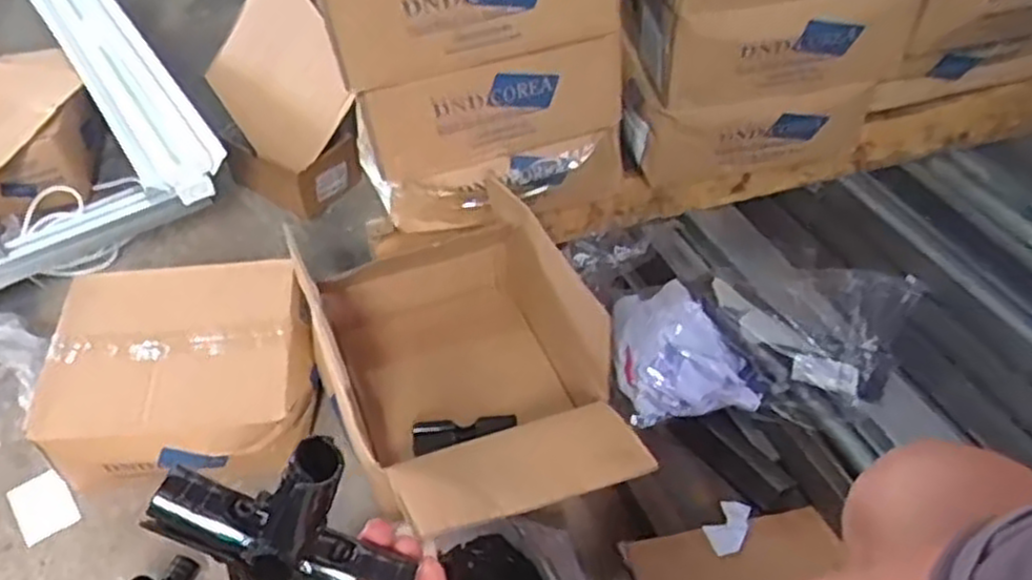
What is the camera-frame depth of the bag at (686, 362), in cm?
104.3
